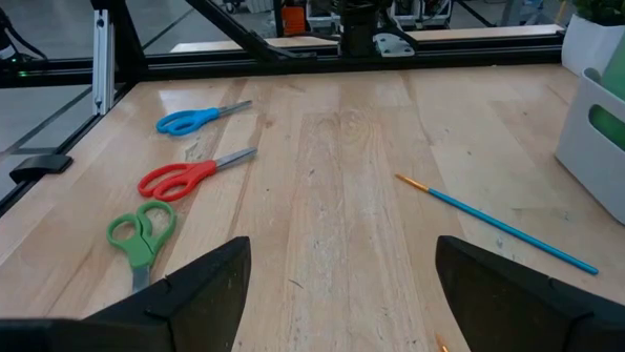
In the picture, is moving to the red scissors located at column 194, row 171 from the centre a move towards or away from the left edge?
towards
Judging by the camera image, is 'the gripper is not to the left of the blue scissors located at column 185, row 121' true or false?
true
